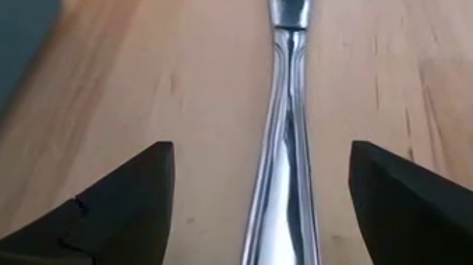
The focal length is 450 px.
- TCP centering move for the silver table knife at column 286, row 96: right by 11mm and up by 1mm
- the silver table knife at column 286, row 96 along-axis offset from the jaw tips: 43mm
